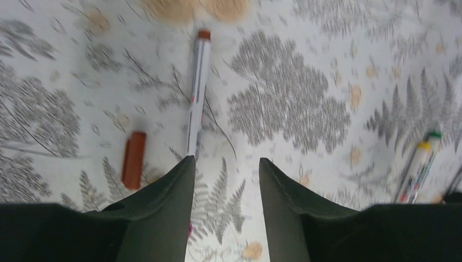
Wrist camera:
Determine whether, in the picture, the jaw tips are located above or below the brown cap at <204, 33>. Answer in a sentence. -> The jaw tips appear below the brown cap at <204, 33> in the picture.
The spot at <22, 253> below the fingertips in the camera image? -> Yes.
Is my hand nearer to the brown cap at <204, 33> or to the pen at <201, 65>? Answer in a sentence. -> Given the brown cap at <204, 33> and the pen at <201, 65>, the closer one to the gripper is the pen.
